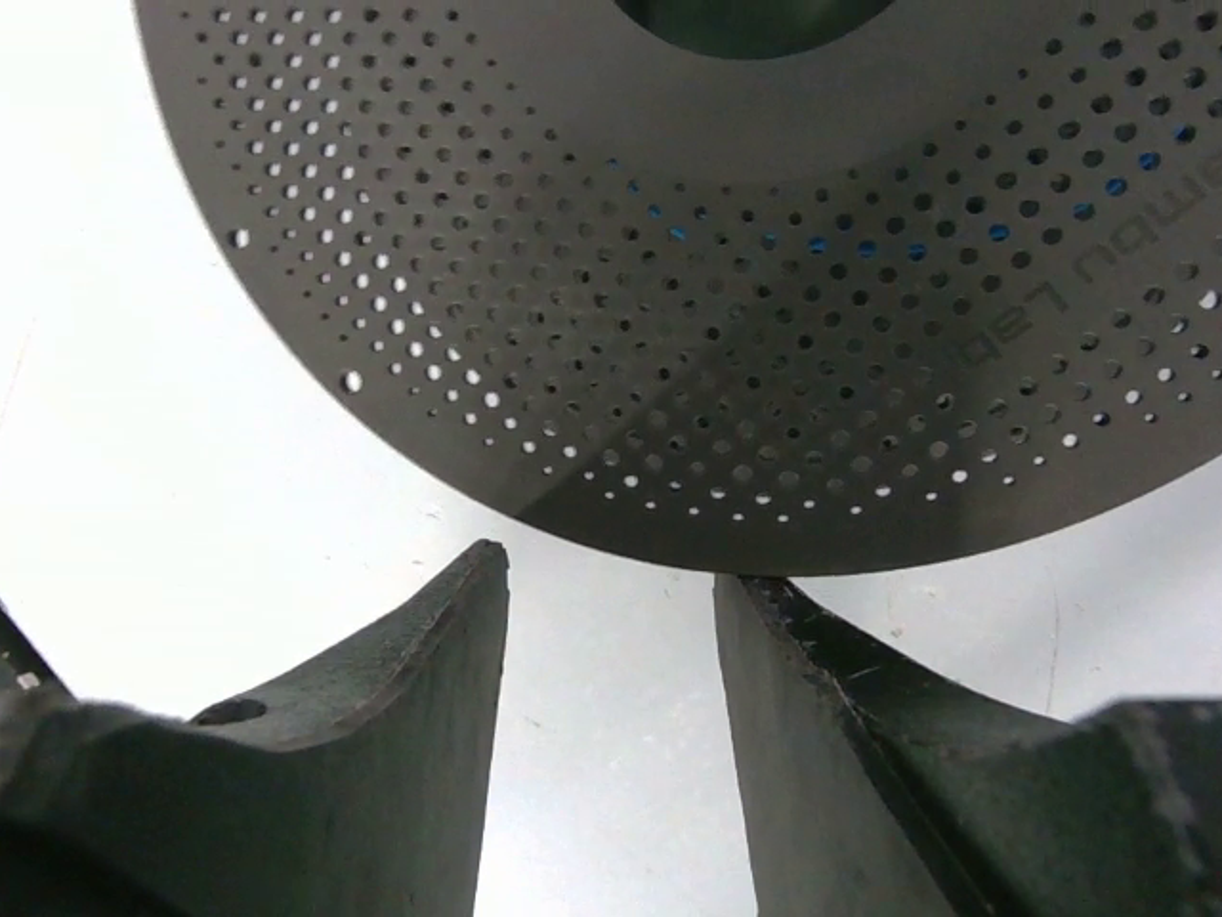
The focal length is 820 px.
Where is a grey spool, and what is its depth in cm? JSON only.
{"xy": [821, 310], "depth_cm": 11.2}
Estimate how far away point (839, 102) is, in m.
0.11
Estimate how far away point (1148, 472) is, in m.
0.11
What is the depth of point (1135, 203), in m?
0.10
